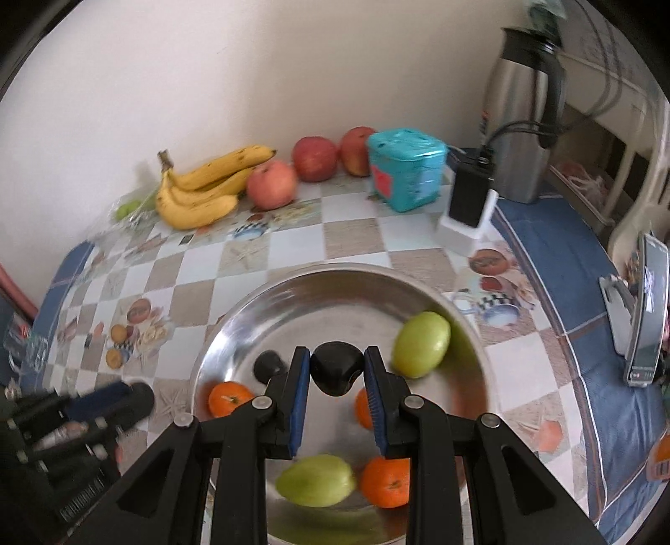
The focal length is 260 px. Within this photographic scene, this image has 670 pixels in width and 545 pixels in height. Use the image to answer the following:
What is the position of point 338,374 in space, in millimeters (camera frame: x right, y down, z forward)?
(2, 37, 107)

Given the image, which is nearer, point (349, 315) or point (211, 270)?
point (349, 315)

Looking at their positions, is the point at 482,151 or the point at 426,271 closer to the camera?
the point at 482,151

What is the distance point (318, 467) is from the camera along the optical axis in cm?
13.4

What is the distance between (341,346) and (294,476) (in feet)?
0.329

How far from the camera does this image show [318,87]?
32.8 centimetres

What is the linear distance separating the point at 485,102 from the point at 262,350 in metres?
0.437

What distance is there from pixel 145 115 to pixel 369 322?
1.751ft

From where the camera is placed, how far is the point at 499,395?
16.6 centimetres

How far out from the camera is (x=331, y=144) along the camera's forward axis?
34.7cm

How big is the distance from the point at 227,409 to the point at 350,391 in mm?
98

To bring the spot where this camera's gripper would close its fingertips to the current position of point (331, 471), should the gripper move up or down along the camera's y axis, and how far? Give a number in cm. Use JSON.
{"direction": "down", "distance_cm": 7.7}

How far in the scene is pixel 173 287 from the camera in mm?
287

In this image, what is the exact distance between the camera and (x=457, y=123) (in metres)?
0.371

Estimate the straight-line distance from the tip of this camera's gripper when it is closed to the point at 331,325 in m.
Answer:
0.099

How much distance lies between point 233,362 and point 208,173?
307mm

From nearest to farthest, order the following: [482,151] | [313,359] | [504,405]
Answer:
[313,359] → [504,405] → [482,151]

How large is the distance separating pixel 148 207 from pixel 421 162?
456 millimetres

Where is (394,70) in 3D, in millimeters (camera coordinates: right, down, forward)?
(101, -362, 304)

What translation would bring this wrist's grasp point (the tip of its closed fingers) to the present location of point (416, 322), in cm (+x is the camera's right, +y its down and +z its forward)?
(5.9, -1.2, 5.1)

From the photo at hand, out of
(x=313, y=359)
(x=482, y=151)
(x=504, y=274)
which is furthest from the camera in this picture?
(x=504, y=274)

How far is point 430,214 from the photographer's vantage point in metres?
0.300

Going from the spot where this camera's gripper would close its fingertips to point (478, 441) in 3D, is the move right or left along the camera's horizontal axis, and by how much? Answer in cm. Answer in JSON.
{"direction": "right", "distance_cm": 4.1}

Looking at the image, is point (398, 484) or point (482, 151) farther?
point (482, 151)

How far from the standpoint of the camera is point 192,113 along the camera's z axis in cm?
32.8

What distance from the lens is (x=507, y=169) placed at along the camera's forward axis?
0.284 m

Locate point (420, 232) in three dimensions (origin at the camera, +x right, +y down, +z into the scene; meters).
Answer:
(0.101, -0.065, 0.283)
